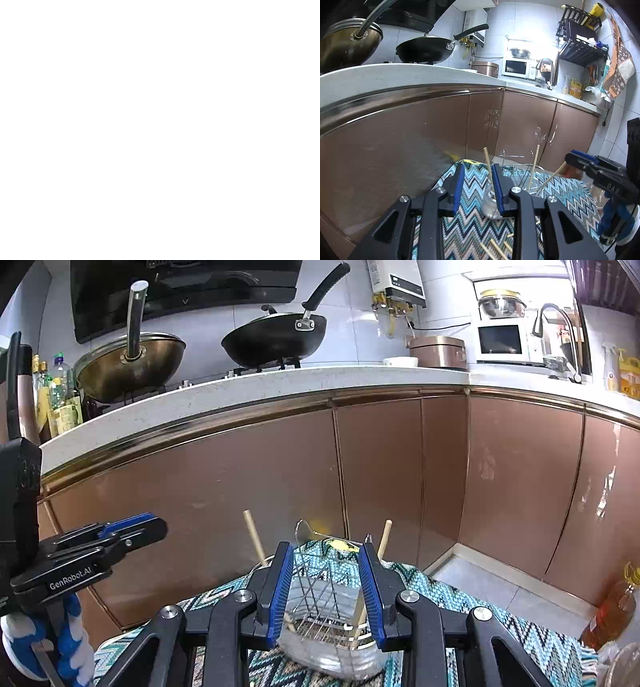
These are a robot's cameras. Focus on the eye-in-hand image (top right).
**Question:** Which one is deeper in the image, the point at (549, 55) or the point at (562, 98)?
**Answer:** The point at (549, 55).

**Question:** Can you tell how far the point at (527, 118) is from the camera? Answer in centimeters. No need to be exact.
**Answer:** 96cm.

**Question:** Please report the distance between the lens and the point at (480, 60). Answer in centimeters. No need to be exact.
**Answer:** 142cm.

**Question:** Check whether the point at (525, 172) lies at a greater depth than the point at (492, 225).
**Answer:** Yes.

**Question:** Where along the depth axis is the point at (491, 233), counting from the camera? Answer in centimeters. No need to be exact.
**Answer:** 23cm.

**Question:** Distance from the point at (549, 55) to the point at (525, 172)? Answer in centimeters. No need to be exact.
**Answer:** 148cm.

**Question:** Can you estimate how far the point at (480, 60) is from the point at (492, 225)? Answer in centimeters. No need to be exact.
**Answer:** 169cm.

